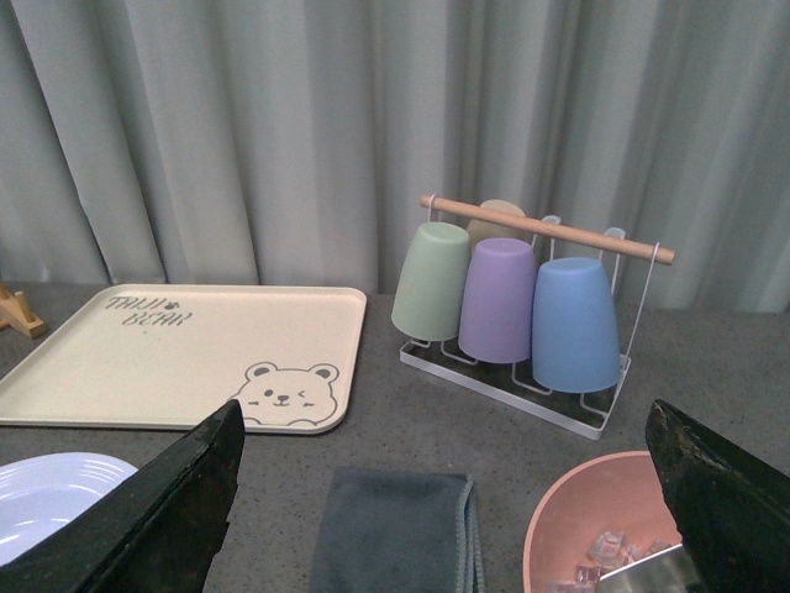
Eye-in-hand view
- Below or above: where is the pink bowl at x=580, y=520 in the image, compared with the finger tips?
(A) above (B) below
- B
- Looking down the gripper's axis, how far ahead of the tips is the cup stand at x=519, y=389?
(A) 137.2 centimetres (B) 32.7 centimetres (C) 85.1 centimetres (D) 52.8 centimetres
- B
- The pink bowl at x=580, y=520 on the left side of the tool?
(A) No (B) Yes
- A
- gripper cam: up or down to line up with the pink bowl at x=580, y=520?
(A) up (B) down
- B
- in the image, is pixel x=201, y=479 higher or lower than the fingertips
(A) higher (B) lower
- B
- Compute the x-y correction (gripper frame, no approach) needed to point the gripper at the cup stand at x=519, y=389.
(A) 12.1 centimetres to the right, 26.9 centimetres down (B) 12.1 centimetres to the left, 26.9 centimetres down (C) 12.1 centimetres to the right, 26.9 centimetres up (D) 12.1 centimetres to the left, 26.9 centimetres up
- A
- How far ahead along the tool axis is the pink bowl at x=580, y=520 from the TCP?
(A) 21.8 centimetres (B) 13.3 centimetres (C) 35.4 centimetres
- B
